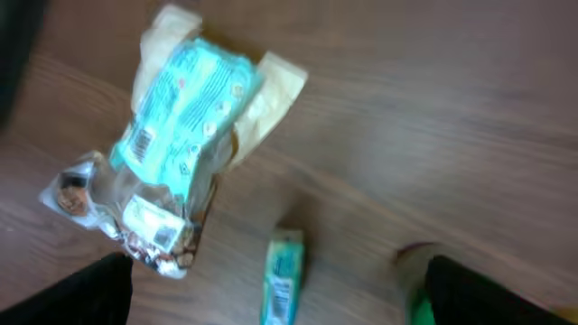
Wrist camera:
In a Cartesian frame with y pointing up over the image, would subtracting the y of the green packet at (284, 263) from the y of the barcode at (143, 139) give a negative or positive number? positive
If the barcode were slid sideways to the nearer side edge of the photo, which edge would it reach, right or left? left
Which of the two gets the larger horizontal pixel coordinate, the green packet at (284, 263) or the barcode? the green packet
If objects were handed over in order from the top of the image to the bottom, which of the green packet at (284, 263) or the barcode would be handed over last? the green packet
